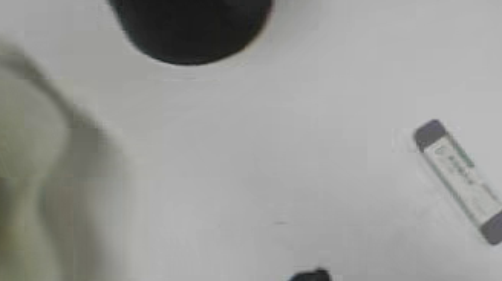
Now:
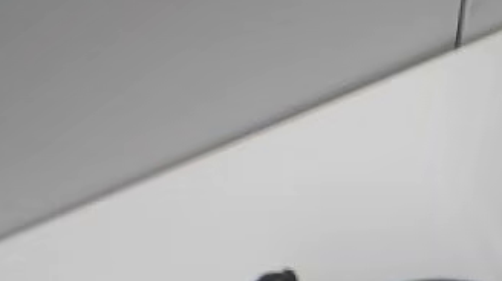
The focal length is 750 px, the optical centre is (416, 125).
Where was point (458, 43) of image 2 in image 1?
out of view
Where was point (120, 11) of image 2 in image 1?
out of view
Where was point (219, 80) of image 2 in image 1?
out of view
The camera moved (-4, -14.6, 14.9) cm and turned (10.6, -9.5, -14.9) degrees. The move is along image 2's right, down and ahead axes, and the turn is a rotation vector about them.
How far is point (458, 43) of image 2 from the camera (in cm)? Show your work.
Match in image 1: out of view, so can't triangulate
Depth ~ 39.2 cm
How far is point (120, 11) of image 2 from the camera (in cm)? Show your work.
Match in image 1: out of view, so can't triangulate
Depth ~ 26.6 cm
